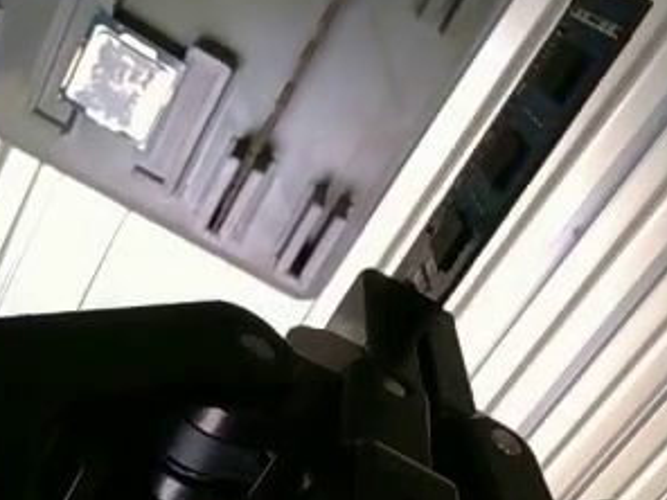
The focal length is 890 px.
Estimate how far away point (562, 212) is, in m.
0.364
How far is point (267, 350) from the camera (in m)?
0.112
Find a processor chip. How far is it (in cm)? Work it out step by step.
Position in the image: (122, 82)
Opposite edges: (75, 56), (165, 108)
Span in the image = √((165 - 75)² + (108 - 56)²) = 104 px
Physical span ≈ 3.7 cm
Depth = focal length × physical span / span in the image = 890 × 3.7 / 104 = 31.7 cm
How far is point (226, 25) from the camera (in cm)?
32.9
